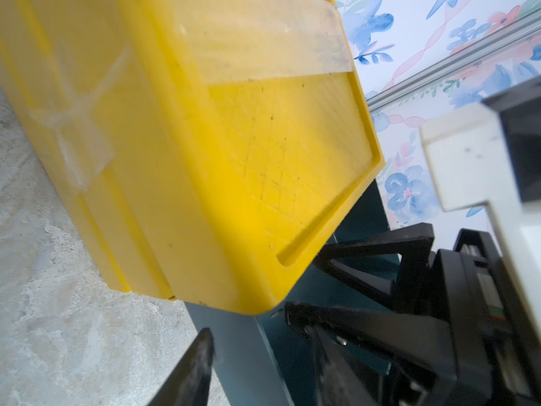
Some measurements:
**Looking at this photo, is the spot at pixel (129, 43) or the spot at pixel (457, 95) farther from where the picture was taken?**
spot at pixel (457, 95)

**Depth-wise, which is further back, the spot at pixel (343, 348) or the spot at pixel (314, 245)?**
spot at pixel (343, 348)

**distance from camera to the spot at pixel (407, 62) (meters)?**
0.601

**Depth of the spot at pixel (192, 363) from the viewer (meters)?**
0.070

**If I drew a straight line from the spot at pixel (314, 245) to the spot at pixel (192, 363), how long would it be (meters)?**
0.059

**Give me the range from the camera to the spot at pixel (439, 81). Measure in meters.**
0.628

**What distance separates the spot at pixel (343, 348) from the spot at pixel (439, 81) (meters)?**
0.753

